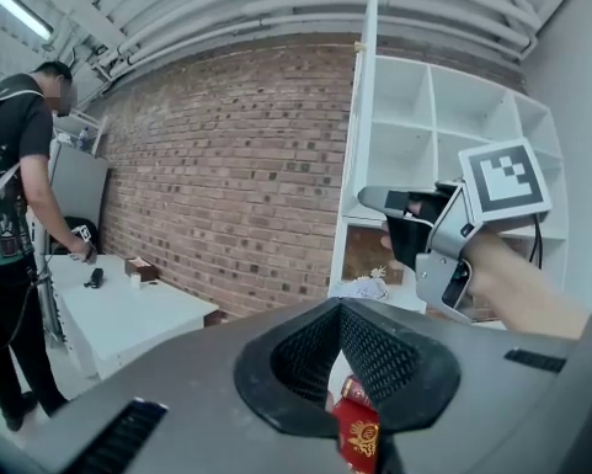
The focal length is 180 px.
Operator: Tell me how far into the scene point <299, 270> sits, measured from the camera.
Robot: 34.7 inches
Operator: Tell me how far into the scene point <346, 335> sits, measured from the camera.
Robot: 4.0 inches
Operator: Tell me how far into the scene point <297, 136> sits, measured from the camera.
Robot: 34.3 inches
